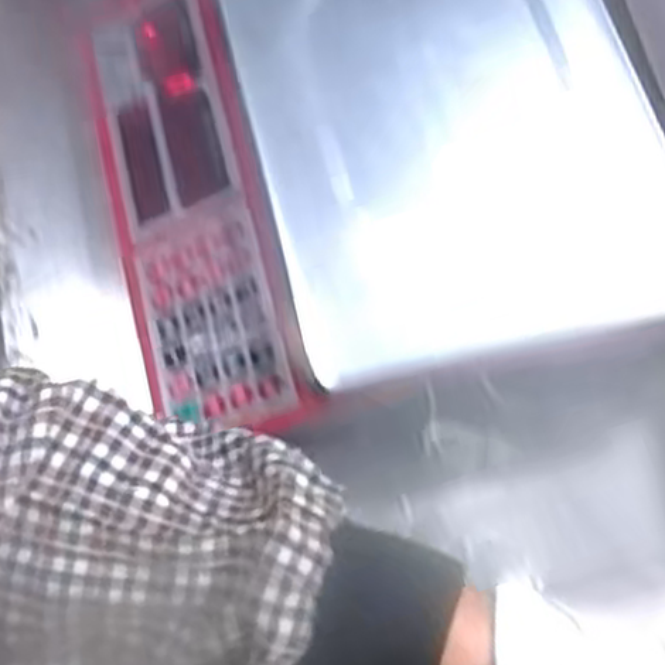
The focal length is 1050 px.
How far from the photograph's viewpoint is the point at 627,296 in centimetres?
55.1

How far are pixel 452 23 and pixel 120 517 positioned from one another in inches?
15.40

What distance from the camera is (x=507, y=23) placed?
0.599 meters

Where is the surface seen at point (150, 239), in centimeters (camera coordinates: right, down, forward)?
(-10.5, -5.3, 59.9)

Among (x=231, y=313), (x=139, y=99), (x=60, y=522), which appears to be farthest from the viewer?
(x=139, y=99)

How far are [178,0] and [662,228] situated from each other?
30.6cm

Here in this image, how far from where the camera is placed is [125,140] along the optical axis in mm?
627

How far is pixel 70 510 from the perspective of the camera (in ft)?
1.042

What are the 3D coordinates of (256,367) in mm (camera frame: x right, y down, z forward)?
(-39, 18, 546)

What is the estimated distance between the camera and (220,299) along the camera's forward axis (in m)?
0.567

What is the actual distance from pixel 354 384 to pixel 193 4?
0.251 m

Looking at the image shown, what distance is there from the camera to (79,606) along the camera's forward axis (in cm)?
32.3

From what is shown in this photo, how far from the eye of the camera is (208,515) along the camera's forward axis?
325 mm

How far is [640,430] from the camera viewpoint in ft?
2.018

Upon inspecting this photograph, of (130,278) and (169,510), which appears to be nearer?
(169,510)

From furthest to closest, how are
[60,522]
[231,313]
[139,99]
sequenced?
1. [139,99]
2. [231,313]
3. [60,522]

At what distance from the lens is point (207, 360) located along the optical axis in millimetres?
565

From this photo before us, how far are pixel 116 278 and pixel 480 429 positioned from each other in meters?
0.231

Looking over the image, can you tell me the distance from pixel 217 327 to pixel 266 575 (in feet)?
0.884

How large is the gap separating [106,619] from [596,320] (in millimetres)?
319

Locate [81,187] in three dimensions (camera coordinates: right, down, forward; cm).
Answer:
(-15.3, -8.8, 63.1)

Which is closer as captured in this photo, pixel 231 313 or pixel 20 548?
pixel 20 548

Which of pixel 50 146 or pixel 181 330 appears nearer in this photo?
pixel 181 330
